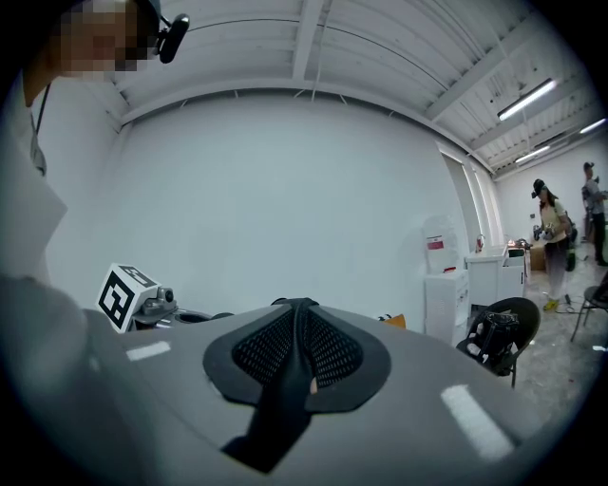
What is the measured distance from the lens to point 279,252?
869 mm

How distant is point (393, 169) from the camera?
45.88 inches

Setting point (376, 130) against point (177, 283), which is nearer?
point (177, 283)

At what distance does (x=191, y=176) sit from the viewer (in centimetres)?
84.1

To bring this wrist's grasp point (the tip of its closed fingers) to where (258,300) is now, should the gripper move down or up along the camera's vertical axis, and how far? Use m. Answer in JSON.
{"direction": "down", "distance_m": 0.312}

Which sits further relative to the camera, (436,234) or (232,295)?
(436,234)

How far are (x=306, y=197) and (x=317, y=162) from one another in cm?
32.5

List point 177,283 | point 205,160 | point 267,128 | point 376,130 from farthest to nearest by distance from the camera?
point 376,130, point 267,128, point 205,160, point 177,283

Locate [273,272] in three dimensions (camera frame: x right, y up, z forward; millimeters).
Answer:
(-184, -202, 843)

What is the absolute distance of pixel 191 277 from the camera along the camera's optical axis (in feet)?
2.457

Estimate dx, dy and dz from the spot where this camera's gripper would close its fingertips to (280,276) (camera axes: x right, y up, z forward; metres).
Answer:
(-0.131, -0.172, 0.741)

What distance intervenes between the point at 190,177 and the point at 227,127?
0.535 m

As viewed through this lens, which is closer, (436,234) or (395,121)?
(436,234)

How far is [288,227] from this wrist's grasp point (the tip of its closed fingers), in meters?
0.812

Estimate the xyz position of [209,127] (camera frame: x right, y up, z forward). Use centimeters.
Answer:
(-81.5, 97.1, 92.1)

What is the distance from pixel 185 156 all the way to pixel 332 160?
1.178m

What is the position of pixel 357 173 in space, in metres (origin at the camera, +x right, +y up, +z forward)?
(0.441, 0.542, 1.071)

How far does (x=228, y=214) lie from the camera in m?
0.850

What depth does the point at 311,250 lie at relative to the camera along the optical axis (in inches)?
35.67

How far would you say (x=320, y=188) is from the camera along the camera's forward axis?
98.7 cm

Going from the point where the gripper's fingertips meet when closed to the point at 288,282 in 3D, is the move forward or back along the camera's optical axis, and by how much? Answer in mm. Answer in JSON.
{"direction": "forward", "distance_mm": 743}

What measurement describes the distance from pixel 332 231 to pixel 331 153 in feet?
2.161

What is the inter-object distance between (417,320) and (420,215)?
0.959m

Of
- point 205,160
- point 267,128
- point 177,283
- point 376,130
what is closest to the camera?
point 177,283

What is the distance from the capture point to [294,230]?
90.8cm

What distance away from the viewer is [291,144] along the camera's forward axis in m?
1.011

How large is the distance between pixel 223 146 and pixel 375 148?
1.352 meters
